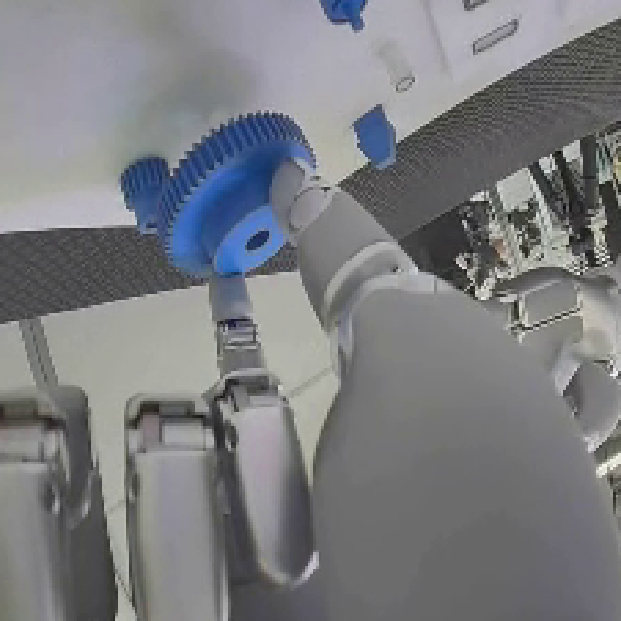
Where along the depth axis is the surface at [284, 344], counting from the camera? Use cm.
119.9 cm

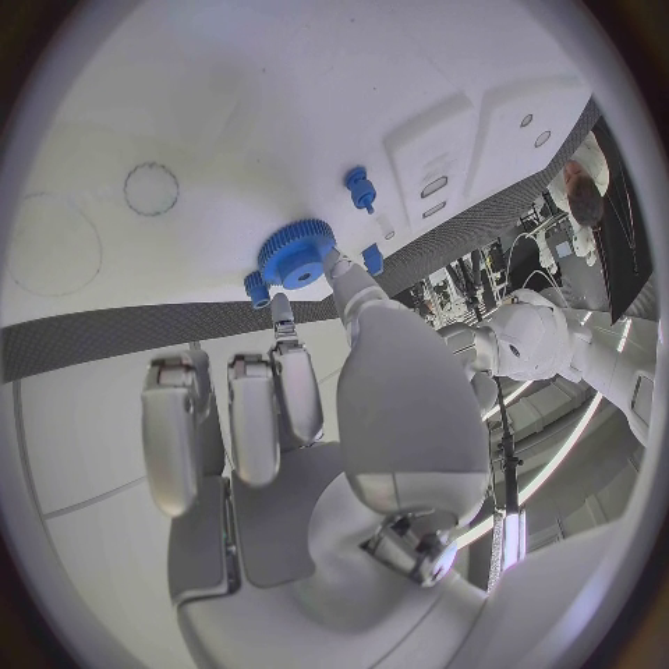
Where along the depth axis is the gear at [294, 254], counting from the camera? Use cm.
12.6 cm

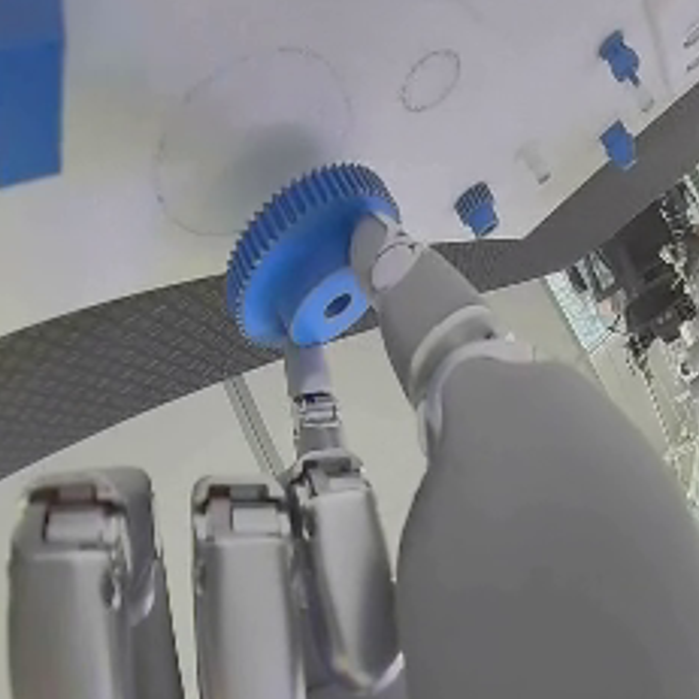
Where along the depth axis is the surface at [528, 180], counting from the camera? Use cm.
25.4 cm

